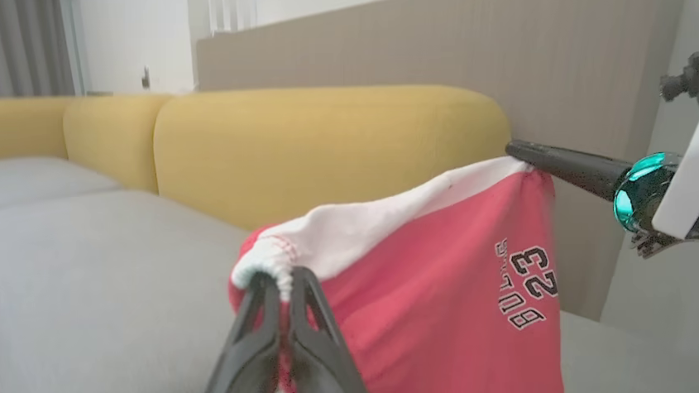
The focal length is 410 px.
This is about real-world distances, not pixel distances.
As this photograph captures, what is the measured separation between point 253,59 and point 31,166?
3.929 feet

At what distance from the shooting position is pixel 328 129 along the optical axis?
2.781 feet

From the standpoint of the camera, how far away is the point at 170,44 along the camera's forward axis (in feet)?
5.939

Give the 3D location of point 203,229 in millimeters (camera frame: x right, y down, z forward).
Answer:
(-349, 77, 933)

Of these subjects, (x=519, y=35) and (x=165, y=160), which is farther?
(x=165, y=160)

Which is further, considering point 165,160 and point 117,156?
point 117,156

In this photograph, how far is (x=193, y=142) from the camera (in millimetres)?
1216

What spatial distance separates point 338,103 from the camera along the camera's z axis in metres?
0.873

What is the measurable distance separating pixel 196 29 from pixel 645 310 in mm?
1764

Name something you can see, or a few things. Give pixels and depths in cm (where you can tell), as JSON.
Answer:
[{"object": "white band", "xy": [381, 213]}, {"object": "garment", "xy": [456, 347]}, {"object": "sofa", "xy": [100, 304], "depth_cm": 56.1}]

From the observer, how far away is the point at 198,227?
958 millimetres

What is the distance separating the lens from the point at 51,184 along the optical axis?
1.371 meters

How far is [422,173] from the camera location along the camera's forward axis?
72.1cm

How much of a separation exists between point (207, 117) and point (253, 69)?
0.373 metres

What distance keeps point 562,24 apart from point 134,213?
103.5cm

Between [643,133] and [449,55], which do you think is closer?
[643,133]

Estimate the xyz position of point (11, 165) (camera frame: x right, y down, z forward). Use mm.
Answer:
(-1599, -164, 1708)

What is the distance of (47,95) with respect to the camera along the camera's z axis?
283.5cm
